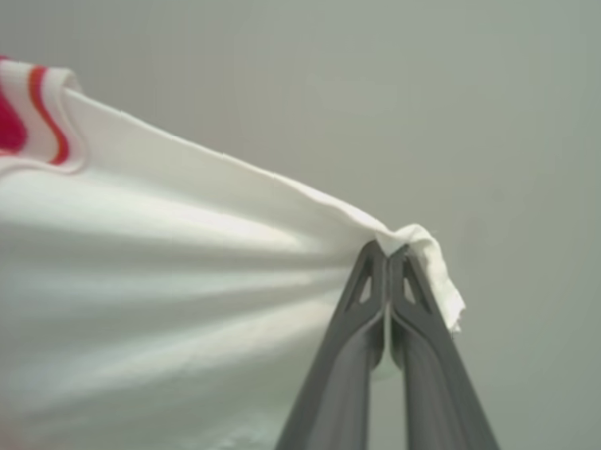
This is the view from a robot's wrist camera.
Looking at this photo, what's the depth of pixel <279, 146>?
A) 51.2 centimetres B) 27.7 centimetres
B)
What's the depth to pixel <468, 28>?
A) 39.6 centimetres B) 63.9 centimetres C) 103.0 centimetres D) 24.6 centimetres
D)
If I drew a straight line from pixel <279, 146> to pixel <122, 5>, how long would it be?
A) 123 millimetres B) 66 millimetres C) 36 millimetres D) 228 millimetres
A)
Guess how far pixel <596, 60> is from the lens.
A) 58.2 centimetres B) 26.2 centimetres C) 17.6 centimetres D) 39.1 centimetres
B)
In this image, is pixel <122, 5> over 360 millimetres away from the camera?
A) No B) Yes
A)
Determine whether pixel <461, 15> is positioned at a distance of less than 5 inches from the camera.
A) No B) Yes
A)
